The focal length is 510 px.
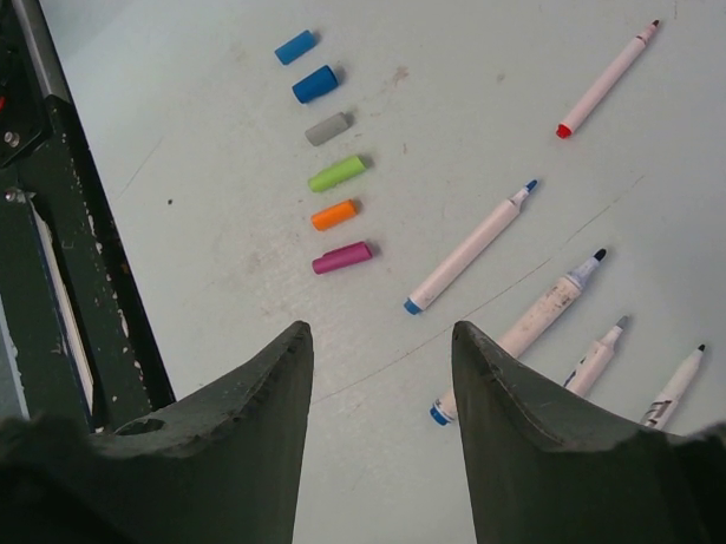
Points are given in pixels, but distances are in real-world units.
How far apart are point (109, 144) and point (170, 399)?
0.765 ft

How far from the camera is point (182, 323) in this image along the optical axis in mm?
397

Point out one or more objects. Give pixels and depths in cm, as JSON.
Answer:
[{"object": "black base rail", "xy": [56, 223], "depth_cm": 46.5}, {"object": "table", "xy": [383, 335], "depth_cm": 33.3}]

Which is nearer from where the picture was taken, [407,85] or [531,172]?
[531,172]

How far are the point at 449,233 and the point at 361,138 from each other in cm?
9.6

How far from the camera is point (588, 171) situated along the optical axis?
11.78 inches

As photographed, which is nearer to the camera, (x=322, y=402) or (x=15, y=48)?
(x=322, y=402)

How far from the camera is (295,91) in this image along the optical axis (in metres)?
0.37

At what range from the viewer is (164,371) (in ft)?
1.32

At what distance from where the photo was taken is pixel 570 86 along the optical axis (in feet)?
1.02

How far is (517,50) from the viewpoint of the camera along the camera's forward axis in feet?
1.07

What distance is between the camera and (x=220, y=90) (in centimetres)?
41.8

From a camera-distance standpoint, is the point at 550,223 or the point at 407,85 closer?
the point at 550,223

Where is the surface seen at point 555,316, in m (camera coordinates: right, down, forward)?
(0.110, 0.026, 0.285)

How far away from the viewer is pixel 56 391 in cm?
42.9

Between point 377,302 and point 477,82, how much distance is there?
162 millimetres

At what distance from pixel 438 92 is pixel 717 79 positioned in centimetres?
16.5

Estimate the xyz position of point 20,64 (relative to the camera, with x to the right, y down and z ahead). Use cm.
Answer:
(-33.4, -20.3, 50.5)
